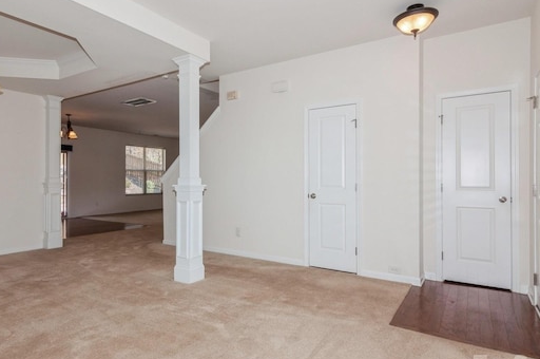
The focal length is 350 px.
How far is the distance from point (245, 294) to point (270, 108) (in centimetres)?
266

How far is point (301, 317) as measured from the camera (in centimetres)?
293

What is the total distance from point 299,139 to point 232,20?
5.76 ft

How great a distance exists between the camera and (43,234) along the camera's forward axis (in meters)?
5.72

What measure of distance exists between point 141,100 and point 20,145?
257cm

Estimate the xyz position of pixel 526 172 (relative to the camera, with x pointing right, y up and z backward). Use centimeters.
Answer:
(260, 6, -374)

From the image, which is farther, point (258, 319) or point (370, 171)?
point (370, 171)

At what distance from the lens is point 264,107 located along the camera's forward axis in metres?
5.04

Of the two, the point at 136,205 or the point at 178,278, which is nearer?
the point at 178,278

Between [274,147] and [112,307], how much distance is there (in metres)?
2.93

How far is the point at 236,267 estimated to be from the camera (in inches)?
179

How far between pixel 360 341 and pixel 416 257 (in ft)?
5.84

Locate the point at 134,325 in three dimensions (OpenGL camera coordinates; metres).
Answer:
(-1.09, -1.17, -2.65)

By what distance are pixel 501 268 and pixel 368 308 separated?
1.72 metres

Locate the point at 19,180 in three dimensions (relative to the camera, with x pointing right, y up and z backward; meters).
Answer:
(-4.16, -0.01, -5.45)

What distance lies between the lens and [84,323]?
2.66 m

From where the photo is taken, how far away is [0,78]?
15.4ft

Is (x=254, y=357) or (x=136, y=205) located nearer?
(x=254, y=357)

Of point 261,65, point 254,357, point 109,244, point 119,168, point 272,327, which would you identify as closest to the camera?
point 254,357

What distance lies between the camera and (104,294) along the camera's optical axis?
3.37 meters

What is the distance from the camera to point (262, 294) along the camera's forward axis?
3.50 metres

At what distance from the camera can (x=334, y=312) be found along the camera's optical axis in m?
3.07

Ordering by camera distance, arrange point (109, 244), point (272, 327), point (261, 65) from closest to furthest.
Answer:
point (272, 327) < point (261, 65) < point (109, 244)
